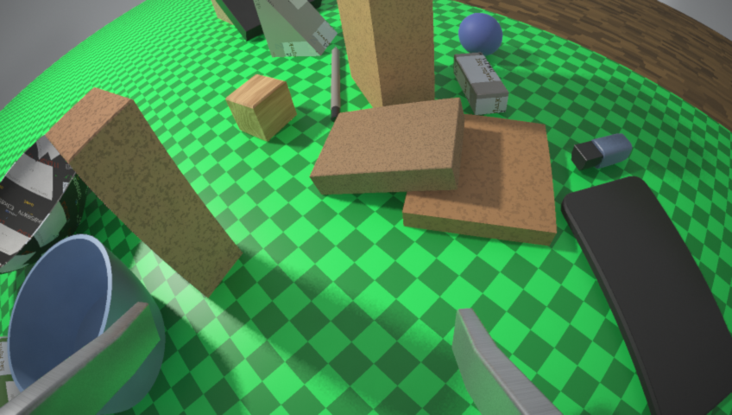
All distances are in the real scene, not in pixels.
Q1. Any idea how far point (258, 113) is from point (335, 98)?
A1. approx. 7cm

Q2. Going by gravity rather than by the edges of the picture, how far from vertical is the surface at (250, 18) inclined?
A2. approx. 56 deg

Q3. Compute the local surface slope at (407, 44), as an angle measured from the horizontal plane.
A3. approx. 90 deg

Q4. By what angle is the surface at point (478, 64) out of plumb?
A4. approx. 90 deg

